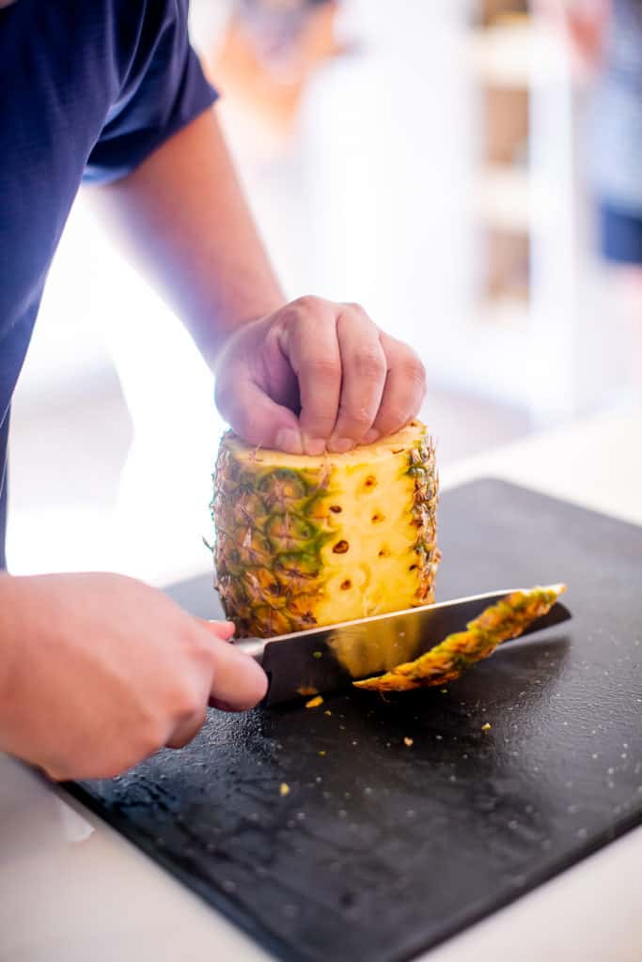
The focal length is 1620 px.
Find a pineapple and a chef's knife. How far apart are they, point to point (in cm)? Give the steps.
Pineapple: pixel (323, 533), depth: about 89.9 cm
Chef's knife: pixel (367, 646), depth: about 89.0 cm
Offset in the image plane: about 6.6 cm
Depth offset = 89.9 - 89.0 = 0.9 cm
Straight-line distance = sqrt(offset in the image plane^2 + depth offset^2) = sqrt(6.6^2 + 0.9^2) = 6.7 cm
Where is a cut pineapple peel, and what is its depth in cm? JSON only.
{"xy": [469, 643], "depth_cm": 86.3}
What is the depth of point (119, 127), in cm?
102.3
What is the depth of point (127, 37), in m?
0.94
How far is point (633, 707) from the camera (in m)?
0.86
